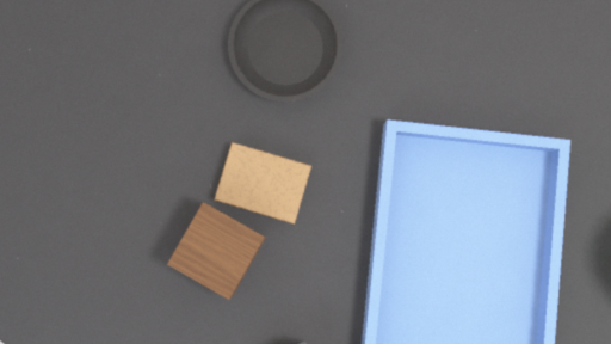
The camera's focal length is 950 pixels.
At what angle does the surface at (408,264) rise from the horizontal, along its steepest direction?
0°
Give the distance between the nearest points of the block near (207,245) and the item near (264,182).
0.006 meters
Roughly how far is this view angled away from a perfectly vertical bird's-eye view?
4°
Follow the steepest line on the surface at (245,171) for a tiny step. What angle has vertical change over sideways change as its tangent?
0°
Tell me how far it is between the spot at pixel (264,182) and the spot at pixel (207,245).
0.079 meters
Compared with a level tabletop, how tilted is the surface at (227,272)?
0°
